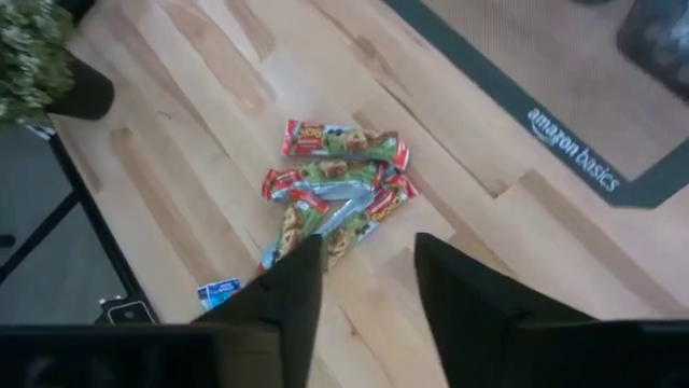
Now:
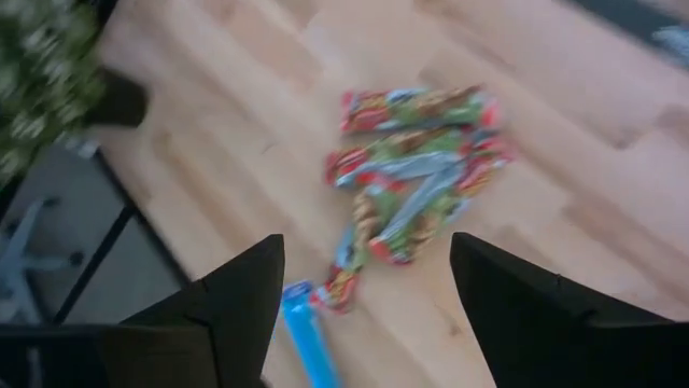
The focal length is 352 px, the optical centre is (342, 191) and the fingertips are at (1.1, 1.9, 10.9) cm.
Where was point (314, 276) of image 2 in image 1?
[242, 275]
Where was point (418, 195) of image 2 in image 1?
[337, 215]
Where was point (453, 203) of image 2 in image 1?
[364, 225]
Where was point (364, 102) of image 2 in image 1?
[304, 131]
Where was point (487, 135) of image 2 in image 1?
[396, 172]
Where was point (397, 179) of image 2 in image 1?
[323, 199]
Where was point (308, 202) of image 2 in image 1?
[245, 209]
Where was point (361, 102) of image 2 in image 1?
[302, 130]
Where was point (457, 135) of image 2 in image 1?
[373, 169]
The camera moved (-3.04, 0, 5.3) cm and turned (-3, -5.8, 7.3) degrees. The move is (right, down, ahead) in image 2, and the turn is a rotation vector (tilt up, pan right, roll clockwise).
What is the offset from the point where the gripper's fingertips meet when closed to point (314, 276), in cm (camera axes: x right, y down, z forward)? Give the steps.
Match in image 1: (242, 275)
Lens distortion: small
Corrected for the turn = (242, 275) rotated by (3, 5.8, -7.3) degrees = (290, 264)
Shift in x = 290 - 314 = -24 px
Pixels from centre = 290 - 342 = -52 px
Depth = (focal length * move right - pixels from centre * move ahead) / shift = (352 * (-3.04) - (-52) * 5.3) / (-24) = (-1070.08 - (-275.6)) / (-24) = -794.48 / (-24) = 33.1 cm
Right of the camera = (x - centre x) * depth / focal length = (314 - 342) * 33.1 / 352 = -2.6 cm
Down from the camera = (y - centre y) * depth / focal length = (276 - 191) * 33.1 / 352 = 8.0 cm
Offset = (right, down, depth) - fingertips = (-2.6, 8.0, 33.1) - (1.1, 1.9, 10.9) = (-3.7, 6.1, 22.2) cm
Would closing now pinch that exact spot? no
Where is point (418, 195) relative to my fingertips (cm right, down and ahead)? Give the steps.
Match in image 1: (337, 215)
Lens distortion: small
Corrected for the turn = (337, 215) rotated by (3, 5.8, -7.3) degrees = (375, 195)
Shift in x = 375 - 418 = -43 px
Pixels from centre = 375 - 342 = 33 px
Depth = (focal length * move right - pixels from centre * move ahead) / shift = (352 * (-3.04) - 33 * 5.3) / (-43) = (-1070.08 - 174.9) / (-43) = -1244.98 / (-43) = 29.0 cm
Right of the camera = (x - centre x) * depth / focal length = (418 - 342) * 29.0 / 352 = 6.3 cm
Down from the camera = (y - centre y) * depth / focal length = (195 - 191) * 29.0 / 352 = 0.3 cm
Offset = (right, down, depth) - fingertips = (6.3, 0.3, 29.0) - (1.1, 1.9, 10.9) = (5.2, -1.6, 18.1) cm
Would closing now pinch that exact spot? no
